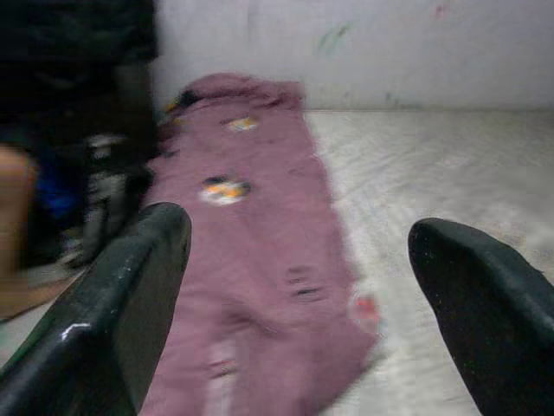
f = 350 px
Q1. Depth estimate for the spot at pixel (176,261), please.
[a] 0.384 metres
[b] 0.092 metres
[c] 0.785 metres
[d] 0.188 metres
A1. b

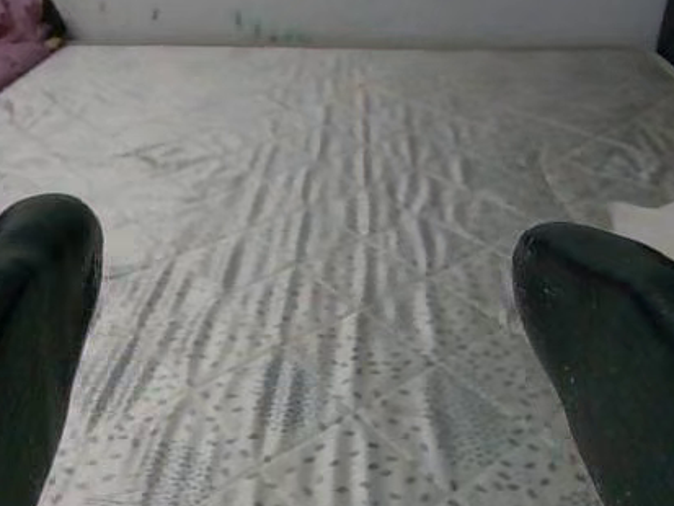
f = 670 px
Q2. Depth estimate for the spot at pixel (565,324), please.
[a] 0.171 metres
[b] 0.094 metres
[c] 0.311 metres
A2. b

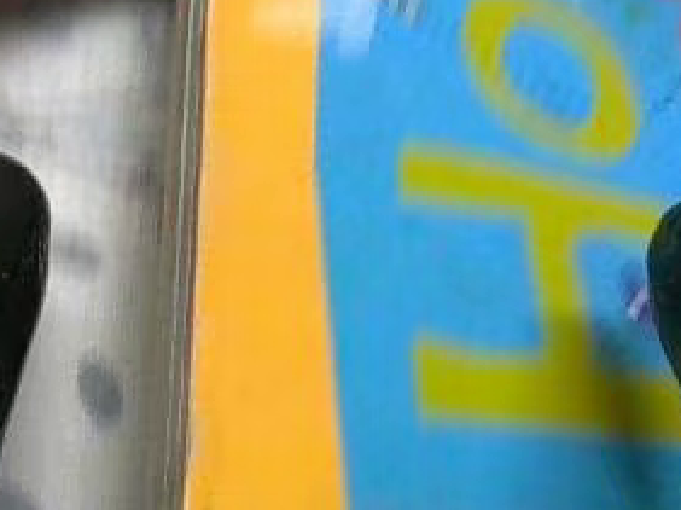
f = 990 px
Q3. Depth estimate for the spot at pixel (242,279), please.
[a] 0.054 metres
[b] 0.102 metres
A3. b

